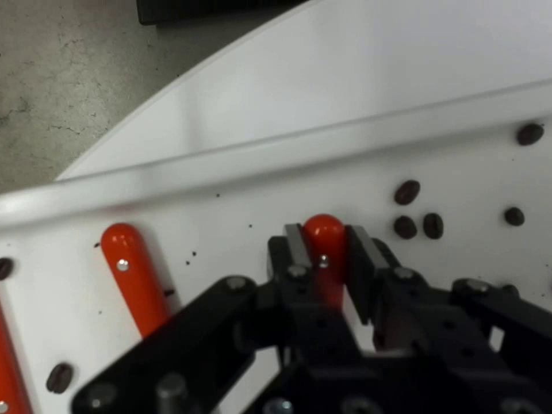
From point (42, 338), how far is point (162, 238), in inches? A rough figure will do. about 3 inches
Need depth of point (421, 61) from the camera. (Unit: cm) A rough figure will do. about 18 centimetres
